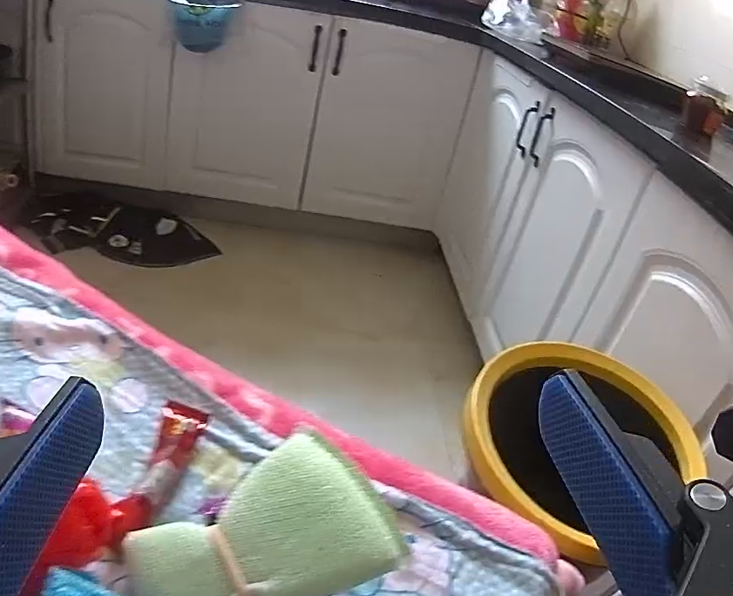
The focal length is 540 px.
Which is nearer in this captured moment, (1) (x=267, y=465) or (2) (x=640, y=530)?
(2) (x=640, y=530)

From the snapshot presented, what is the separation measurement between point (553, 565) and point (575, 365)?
0.994ft

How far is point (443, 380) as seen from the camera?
1288 mm

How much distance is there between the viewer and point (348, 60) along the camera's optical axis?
1323 mm

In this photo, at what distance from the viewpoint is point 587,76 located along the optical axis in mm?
911

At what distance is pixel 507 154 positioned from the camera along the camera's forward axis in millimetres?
1172

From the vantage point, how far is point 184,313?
1258mm

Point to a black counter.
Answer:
(708, 145)

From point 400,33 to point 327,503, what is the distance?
1.32m

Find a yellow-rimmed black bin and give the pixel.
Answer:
(521,428)

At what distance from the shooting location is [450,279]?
1642 millimetres

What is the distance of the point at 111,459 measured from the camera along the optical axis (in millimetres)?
291

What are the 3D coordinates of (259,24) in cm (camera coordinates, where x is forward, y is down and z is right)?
(123.9, -70.0, -26.8)

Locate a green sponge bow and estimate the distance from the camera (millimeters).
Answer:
[263, 546], 220 millimeters

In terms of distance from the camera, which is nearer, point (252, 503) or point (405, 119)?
point (252, 503)

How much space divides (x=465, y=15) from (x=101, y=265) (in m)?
1.29

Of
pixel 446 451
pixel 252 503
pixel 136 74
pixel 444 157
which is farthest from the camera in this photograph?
pixel 444 157

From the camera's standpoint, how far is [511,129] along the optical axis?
1.16 meters

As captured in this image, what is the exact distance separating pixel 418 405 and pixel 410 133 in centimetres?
75.0

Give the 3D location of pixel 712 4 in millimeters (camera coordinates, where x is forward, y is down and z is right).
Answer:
(1097, -762, 990)

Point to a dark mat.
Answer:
[132, 232]
